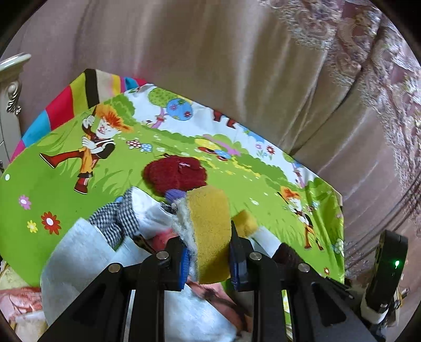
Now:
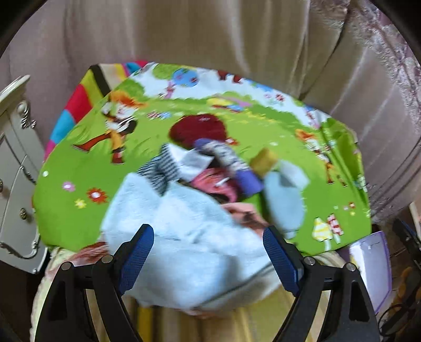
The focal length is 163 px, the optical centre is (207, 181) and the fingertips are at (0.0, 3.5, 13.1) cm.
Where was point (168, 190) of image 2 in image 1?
[122, 247]
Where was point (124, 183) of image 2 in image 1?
[74, 226]
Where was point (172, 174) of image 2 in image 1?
[130, 229]
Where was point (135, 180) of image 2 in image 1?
[84, 229]
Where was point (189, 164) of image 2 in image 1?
[153, 219]
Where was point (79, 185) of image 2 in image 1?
[35, 204]
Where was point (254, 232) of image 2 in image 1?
[215, 308]
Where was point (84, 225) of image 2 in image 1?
[31, 254]
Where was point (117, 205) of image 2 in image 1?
[60, 251]
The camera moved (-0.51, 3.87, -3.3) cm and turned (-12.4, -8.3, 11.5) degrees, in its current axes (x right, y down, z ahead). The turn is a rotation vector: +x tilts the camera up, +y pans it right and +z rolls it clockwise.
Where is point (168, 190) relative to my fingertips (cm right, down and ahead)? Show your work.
In image 1: (122, 247)
Lens distortion: too large to triangulate
Depth ~ 20.6 cm
Right of the camera = (x - centre x) * depth / focal length = (168 - 207) * 20.6 / 163 = -4.9 cm
Down from the camera = (y - centre y) * depth / focal length = (190 - 181) * 20.6 / 163 = 1.1 cm
Offset = (right, down, depth) - fingertips = (-4.9, 1.1, 20.6) - (0.0, 3.5, 13.1) = (-4.9, -2.4, 7.5) cm
Between the fingers? no
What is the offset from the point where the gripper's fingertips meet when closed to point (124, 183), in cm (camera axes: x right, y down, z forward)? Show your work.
In image 1: (74, 226)
Lens distortion: too large to triangulate
Depth ~ 16.2 cm
Right of the camera ~ -9.1 cm
Down from the camera ~ 0.2 cm
Offset = (right, down, depth) - fingertips = (-9.1, 0.2, 16.2) - (0.0, 3.5, 13.1) = (-9.1, -3.3, 3.1) cm
Between the fingers? no
